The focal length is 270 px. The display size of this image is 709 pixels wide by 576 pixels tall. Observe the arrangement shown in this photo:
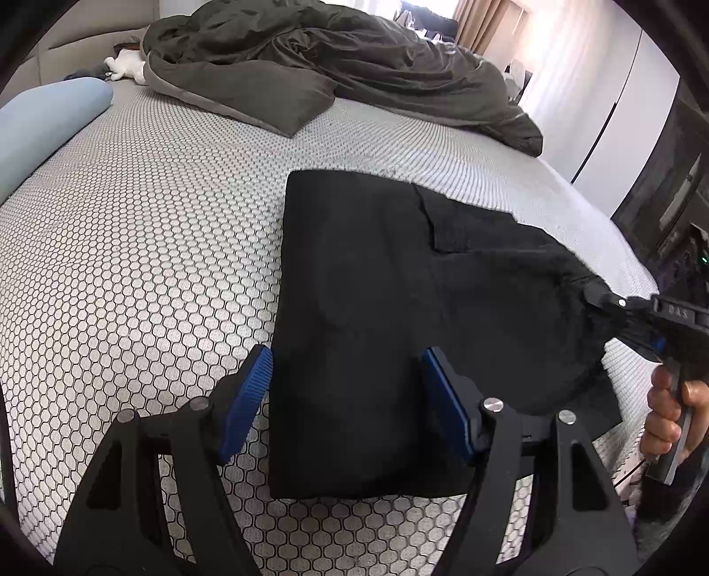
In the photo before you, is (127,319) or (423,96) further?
(423,96)

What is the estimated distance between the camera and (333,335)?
0.133m

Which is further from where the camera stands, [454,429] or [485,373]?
[485,373]

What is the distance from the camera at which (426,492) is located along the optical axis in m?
0.101

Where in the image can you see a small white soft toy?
(126, 66)

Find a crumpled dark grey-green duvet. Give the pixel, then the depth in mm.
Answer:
(333, 66), 591 mm

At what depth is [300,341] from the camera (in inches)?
5.19

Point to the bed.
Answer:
[132,265]

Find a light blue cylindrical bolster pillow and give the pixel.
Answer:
[44, 124]

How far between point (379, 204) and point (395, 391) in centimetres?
14.5

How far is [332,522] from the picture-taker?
103mm

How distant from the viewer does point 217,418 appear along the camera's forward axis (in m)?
0.069

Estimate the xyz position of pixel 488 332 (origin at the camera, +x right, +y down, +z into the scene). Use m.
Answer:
(0.097, 0.032, 0.171)

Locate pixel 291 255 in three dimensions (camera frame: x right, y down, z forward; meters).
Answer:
(-0.035, -0.019, 0.165)

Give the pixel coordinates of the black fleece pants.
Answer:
[364, 310]

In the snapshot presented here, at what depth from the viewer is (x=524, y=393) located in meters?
0.149

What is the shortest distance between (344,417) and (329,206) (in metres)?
0.142

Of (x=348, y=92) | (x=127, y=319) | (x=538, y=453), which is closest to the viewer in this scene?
(x=538, y=453)

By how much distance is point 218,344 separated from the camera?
5.86 inches

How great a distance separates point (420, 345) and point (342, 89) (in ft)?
2.438

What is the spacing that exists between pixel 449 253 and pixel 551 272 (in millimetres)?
118

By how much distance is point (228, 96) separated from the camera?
365mm
